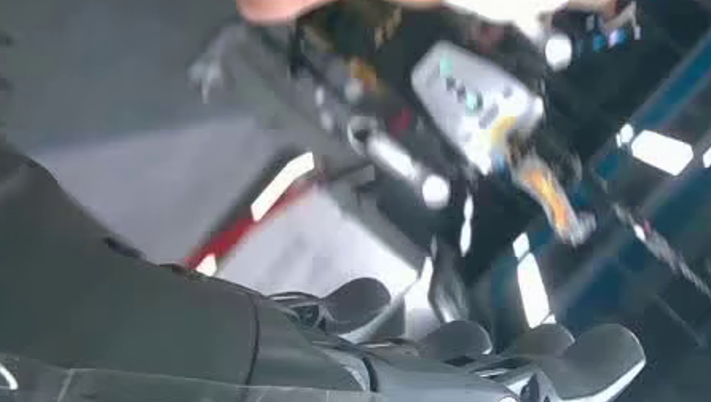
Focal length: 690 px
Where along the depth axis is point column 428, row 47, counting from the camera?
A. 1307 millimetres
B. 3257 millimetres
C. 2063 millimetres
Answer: C. 2063 millimetres
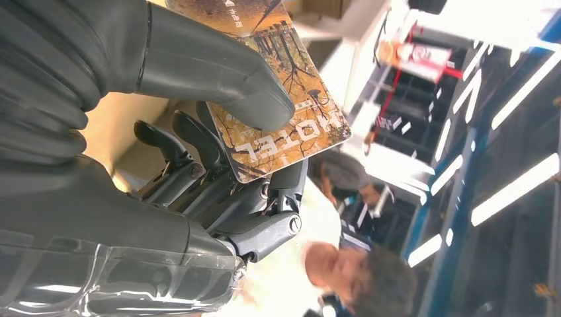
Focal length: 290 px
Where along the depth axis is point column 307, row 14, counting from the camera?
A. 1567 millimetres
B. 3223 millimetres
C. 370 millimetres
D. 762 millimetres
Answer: D. 762 millimetres
